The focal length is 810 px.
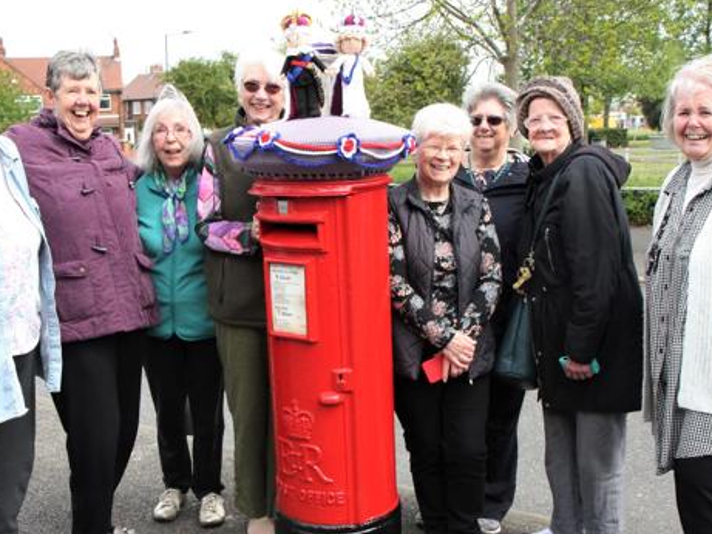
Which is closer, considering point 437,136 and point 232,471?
point 437,136

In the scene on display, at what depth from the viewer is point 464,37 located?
1095 centimetres

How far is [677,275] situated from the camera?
2.60 meters

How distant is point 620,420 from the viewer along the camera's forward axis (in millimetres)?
3035

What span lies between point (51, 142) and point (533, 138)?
1.83 meters

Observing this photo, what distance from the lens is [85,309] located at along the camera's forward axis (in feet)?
9.98

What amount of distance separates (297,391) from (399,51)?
969 centimetres

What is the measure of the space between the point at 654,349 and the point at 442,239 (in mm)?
819

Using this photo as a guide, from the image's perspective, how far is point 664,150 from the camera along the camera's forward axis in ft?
96.9

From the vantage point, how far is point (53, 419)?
17.1ft

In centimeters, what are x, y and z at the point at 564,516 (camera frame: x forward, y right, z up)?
(329, 84, -100)

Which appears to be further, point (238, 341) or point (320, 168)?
point (238, 341)

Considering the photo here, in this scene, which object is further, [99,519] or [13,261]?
[99,519]

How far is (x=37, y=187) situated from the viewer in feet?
9.88

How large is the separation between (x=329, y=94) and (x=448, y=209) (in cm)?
61

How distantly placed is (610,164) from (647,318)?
22.5 inches

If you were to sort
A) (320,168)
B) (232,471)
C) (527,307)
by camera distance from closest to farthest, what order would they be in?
(320,168) < (527,307) < (232,471)

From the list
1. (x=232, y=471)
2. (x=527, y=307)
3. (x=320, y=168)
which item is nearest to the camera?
(x=320, y=168)

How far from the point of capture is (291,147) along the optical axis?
2.56m

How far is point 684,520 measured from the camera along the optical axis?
256cm

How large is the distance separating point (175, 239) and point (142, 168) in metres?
0.34

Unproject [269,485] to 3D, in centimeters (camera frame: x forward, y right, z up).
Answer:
(347, -37, -94)

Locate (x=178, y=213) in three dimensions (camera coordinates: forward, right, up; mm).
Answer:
(3407, -749, 225)
